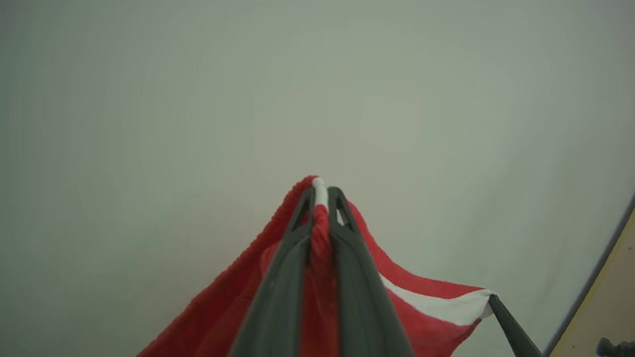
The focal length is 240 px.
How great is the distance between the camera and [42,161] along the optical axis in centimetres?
20.8
